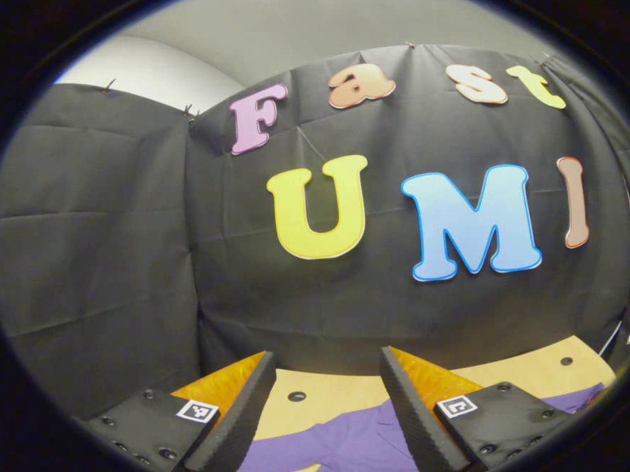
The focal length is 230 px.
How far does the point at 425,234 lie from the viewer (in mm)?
587

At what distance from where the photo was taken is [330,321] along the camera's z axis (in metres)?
0.706

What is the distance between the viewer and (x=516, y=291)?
1.528 ft

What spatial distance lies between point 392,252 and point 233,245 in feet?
2.087

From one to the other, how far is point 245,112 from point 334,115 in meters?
0.520

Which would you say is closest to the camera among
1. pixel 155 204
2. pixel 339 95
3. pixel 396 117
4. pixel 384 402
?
pixel 384 402

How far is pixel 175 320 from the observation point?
88.4 centimetres

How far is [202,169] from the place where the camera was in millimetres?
1060

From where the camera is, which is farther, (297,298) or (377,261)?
(297,298)

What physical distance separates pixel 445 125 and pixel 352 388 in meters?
1.029

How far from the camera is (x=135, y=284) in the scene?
76.8cm

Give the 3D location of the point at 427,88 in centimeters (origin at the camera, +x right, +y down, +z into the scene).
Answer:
(40.0, -63.0, 59.3)

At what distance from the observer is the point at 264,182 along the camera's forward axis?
2.892 ft

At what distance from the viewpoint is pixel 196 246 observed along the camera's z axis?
1.034m

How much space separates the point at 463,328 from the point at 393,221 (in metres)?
0.435

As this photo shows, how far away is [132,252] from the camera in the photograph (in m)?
0.794

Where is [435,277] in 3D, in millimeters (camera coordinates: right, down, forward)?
(337, 129, 565)

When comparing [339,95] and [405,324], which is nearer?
[405,324]

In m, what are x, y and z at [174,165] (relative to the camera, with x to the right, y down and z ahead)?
(-0.806, -0.473, 1.074)

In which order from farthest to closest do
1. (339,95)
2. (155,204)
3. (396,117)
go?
(155,204), (339,95), (396,117)

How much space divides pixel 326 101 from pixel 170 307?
1.260 meters

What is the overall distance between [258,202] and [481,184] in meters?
0.791
